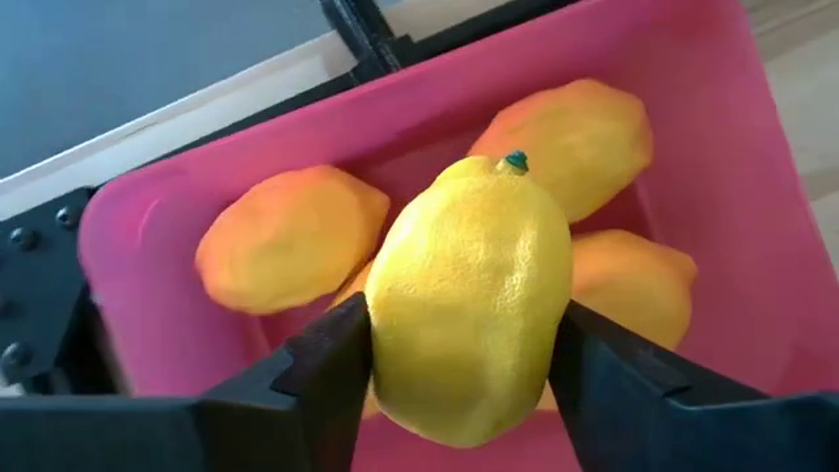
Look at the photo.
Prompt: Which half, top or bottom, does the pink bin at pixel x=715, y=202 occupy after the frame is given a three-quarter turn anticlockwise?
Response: bottom

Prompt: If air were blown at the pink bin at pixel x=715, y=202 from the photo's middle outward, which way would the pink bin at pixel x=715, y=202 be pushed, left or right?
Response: right

